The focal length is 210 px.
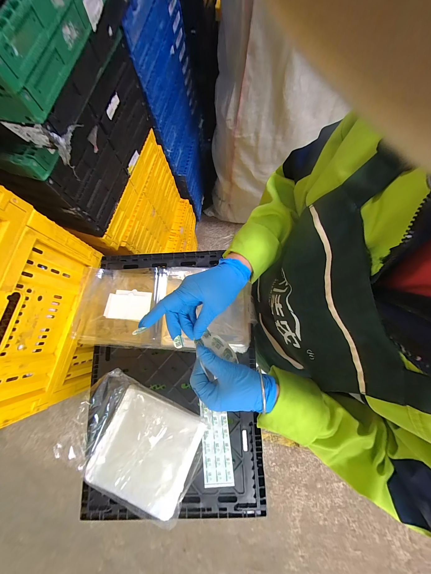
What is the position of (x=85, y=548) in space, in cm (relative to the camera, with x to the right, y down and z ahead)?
(-67.9, 137.0, 110.8)

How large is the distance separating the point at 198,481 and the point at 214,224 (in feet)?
4.48

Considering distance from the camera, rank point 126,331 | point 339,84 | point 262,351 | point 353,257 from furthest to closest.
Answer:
point 339,84, point 262,351, point 126,331, point 353,257

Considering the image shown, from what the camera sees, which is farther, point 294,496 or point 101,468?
point 294,496

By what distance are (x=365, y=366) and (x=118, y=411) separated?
495 millimetres

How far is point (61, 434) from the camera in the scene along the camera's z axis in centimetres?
123.2

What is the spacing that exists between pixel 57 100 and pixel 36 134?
0.202 feet

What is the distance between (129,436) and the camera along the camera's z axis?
46.6 cm

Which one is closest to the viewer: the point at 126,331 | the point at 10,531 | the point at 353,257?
the point at 353,257

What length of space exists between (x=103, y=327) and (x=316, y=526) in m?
1.57

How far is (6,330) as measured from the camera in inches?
14.86

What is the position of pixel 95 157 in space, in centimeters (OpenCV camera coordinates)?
(-26.8, -29.1, 47.4)

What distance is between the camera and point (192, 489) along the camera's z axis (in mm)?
451

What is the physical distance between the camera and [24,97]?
27.4 centimetres

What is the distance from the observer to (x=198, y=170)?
3.472 feet

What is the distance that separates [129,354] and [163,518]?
0.34 metres

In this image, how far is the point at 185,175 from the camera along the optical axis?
950 millimetres

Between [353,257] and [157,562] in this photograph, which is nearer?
[353,257]

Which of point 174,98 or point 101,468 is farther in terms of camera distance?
point 174,98

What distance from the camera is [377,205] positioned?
0.687 feet

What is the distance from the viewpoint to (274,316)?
1.191ft

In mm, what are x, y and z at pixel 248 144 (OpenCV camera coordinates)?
(130, -561, 830)

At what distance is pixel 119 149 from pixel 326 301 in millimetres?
601
